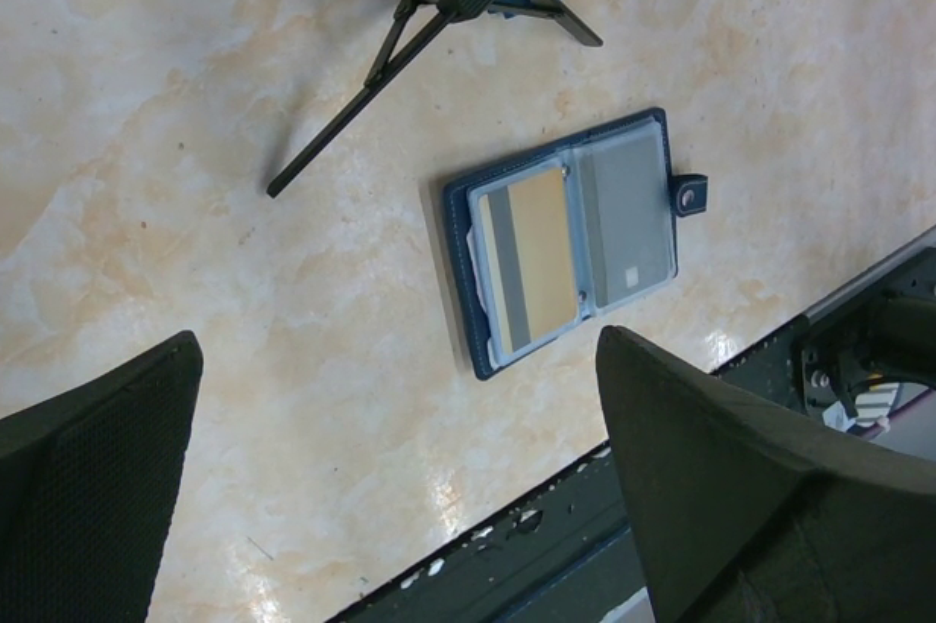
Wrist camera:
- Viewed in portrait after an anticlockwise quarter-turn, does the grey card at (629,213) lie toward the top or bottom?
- top
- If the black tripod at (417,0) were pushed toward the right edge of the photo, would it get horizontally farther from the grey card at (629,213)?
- no
